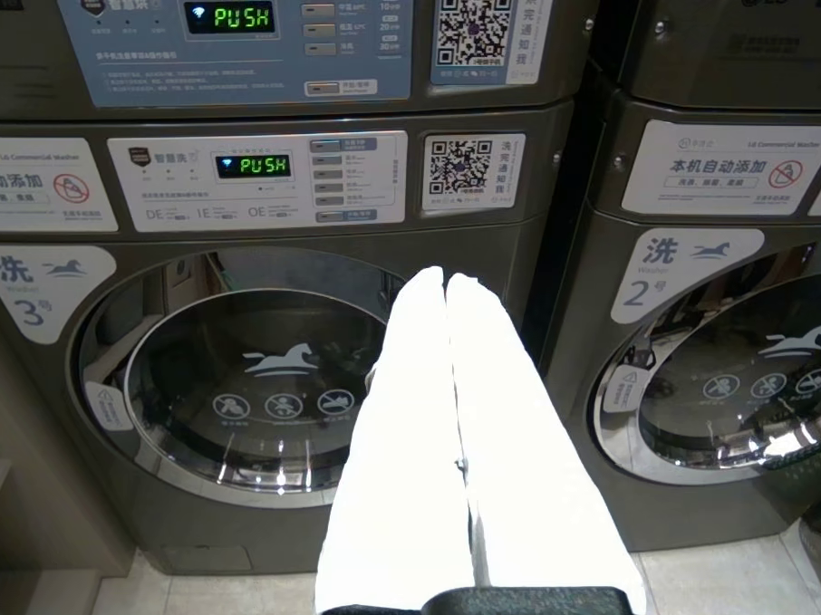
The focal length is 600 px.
x, y, z in millimeters of the QR sticker relative to the camera (x forward, y right, z up)?
(515, 58, 253)
If the camera's axes are x forward, y right, z up, what are the coordinates of the QR code label relative to the camera, in millimeters?
(601, 84, 174)
